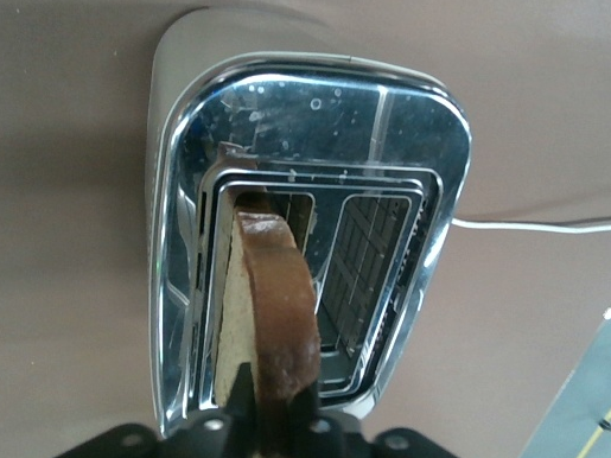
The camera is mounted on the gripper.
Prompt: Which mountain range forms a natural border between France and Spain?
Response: The Pyrenees

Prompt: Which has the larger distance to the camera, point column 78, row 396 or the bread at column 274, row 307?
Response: Point column 78, row 396.

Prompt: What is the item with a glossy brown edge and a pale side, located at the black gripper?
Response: It is a slice of bread.

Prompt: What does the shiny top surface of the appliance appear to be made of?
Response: Polished metal

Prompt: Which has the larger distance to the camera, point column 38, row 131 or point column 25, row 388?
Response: Point column 25, row 388.

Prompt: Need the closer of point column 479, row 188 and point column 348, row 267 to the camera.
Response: Point column 348, row 267.

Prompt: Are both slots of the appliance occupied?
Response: No

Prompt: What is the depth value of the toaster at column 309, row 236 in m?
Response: 0.224 m.

